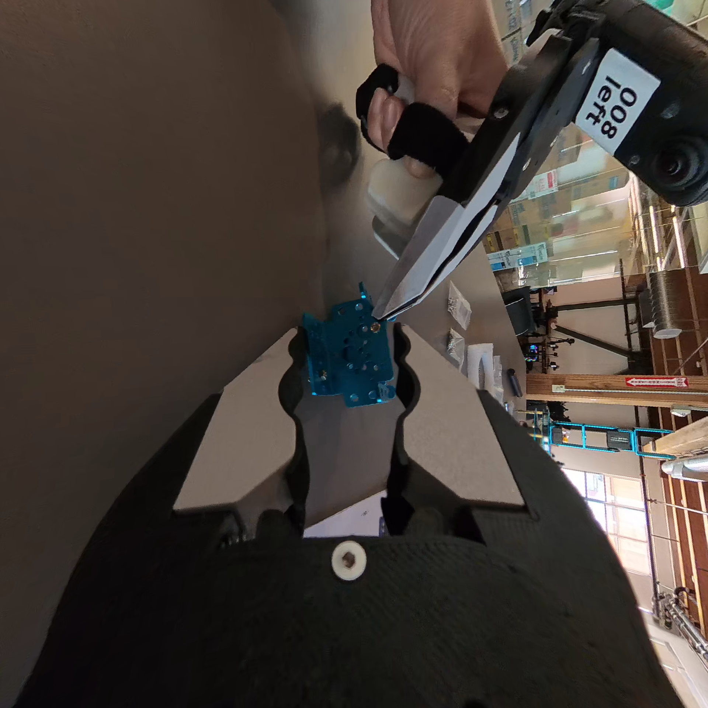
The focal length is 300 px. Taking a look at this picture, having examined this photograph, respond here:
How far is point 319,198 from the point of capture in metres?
0.17

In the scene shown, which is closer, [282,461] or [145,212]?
[282,461]

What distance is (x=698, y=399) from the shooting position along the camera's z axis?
9.500 ft

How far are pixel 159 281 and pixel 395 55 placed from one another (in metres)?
0.18

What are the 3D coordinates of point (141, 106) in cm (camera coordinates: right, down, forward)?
(-7.1, -8.3, 10.0)

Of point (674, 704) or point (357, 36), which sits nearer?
point (674, 704)

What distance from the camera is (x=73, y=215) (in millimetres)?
85

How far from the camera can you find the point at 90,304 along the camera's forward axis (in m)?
0.09

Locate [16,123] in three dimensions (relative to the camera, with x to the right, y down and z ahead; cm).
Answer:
(-8.7, -5.9, 7.7)

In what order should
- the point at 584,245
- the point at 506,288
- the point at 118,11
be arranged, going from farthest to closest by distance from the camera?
the point at 506,288 > the point at 584,245 > the point at 118,11

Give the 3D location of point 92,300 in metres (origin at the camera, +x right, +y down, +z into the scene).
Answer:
(-0.077, -0.016, 0.088)

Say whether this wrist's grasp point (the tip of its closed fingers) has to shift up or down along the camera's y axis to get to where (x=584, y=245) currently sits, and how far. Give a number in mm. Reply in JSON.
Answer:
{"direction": "up", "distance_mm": 1188}

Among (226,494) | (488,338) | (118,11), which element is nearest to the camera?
(226,494)

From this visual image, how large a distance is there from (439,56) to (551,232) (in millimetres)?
3907

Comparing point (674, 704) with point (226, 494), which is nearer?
point (674, 704)

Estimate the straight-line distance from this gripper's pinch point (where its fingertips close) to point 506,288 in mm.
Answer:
4839

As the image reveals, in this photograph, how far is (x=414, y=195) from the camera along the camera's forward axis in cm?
14.9

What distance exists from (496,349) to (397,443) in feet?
1.98

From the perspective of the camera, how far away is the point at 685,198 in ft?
0.47

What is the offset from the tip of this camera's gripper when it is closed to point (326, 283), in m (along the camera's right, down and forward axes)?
(-0.015, -0.029, 0.022)

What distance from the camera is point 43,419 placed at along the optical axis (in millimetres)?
79

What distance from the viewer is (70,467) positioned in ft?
0.27

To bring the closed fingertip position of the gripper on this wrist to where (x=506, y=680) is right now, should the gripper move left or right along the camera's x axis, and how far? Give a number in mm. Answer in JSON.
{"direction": "right", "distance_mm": 21}

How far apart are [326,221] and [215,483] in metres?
0.15

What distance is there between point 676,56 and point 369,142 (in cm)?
14.8

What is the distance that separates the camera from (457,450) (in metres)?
0.07

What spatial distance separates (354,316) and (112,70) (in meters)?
0.12
